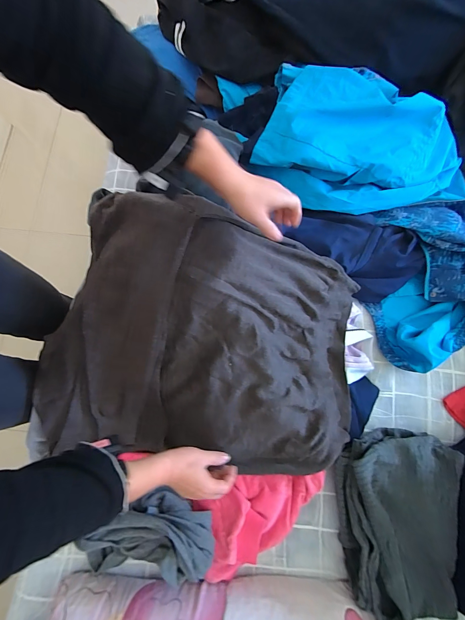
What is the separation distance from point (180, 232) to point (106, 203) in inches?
6.51

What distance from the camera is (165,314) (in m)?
0.467

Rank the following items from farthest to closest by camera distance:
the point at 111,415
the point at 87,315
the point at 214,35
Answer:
the point at 214,35
the point at 111,415
the point at 87,315

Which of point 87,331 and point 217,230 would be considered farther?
point 87,331

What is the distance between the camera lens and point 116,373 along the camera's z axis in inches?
20.80

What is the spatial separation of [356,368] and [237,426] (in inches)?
10.74

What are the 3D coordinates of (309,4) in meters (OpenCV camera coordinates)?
(0.146, -0.577, 0.532)

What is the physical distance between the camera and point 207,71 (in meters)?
0.619

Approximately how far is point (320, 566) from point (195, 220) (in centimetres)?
69.6

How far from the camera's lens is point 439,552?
517mm

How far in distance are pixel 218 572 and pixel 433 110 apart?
91.6cm

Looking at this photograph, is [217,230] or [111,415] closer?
[217,230]

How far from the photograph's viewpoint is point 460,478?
51.6cm

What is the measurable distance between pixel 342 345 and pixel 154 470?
0.418 metres

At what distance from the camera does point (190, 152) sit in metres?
0.319

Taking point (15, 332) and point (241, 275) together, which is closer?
point (241, 275)

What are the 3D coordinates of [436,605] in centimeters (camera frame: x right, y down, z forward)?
(38.3, 55.5, 52.8)

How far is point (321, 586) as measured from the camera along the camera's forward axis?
52.6 cm

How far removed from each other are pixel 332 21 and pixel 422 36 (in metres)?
0.162

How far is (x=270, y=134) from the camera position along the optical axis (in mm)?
542

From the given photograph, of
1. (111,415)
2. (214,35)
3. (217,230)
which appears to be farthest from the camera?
(214,35)

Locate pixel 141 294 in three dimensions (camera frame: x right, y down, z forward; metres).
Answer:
(-0.147, -0.025, 0.456)

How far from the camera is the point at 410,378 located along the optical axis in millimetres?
626
